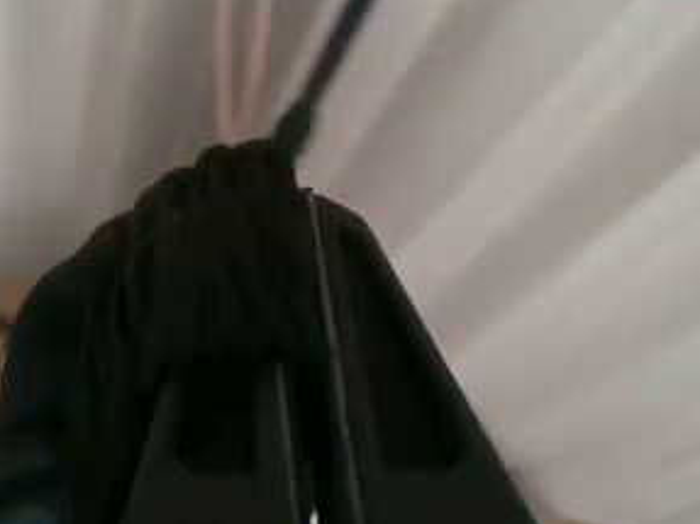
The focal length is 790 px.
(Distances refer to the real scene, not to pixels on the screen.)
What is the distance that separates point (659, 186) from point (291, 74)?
386 mm

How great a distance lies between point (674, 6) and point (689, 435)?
0.707 m

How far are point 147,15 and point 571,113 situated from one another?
44.5cm

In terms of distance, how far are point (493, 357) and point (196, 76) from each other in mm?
565

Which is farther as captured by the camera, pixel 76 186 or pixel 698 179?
pixel 76 186

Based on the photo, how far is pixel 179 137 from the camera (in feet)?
3.378

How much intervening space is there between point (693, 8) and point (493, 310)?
470mm

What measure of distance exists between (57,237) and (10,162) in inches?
9.33

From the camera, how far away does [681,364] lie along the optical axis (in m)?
1.073

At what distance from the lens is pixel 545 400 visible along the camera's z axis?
1.245 m

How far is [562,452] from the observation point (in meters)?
1.358

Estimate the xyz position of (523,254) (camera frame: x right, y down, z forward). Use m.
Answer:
(0.207, -0.009, 1.007)

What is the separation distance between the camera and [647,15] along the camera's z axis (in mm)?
712

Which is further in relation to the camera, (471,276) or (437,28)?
(471,276)

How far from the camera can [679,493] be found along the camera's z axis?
135.6 centimetres

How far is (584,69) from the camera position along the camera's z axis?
760 millimetres

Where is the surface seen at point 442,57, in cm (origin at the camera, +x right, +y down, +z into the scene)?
(9.5, -21.4, 85.2)

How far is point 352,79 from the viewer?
88.2 centimetres

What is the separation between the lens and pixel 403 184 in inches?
38.05

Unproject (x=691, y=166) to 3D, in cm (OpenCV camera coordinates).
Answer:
(31.8, -9.0, 80.1)
